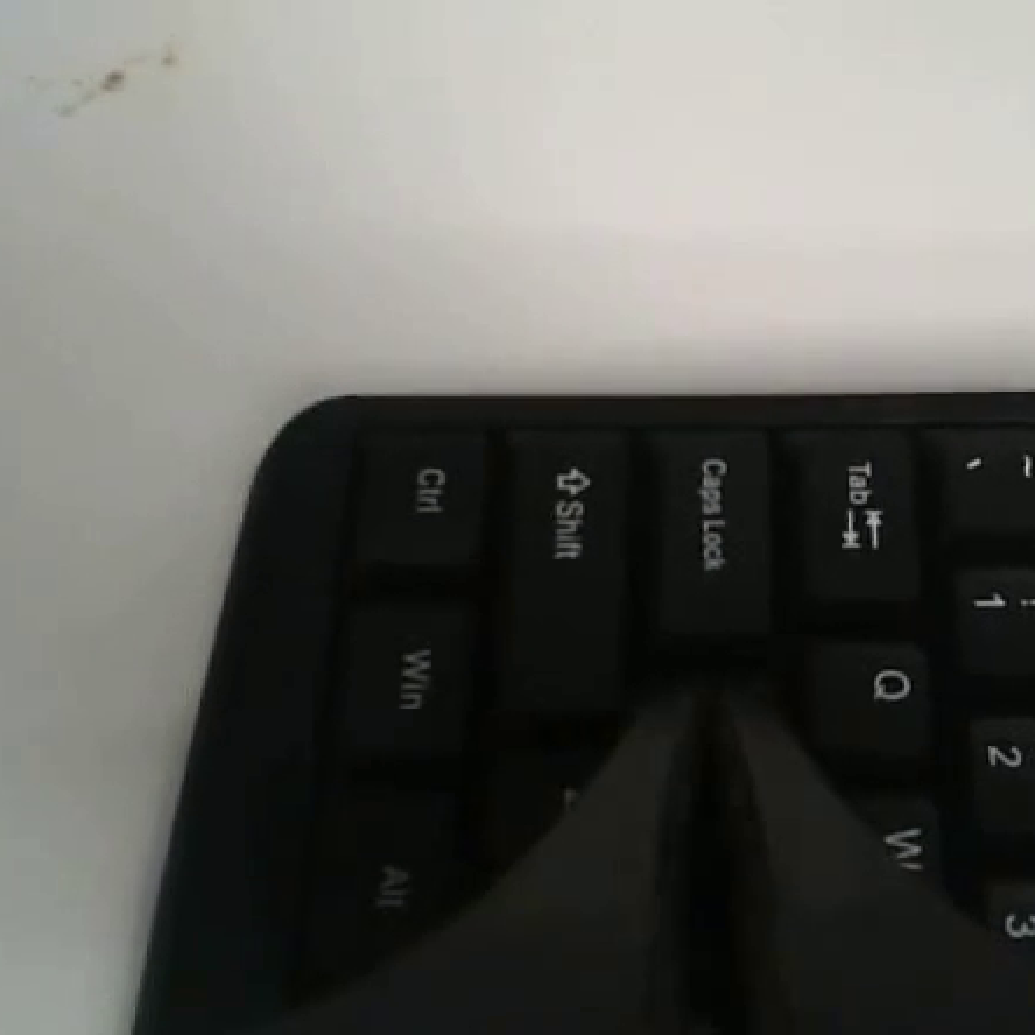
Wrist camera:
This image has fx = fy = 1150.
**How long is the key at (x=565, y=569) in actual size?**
3.7 cm

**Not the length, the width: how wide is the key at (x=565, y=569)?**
1.5 cm

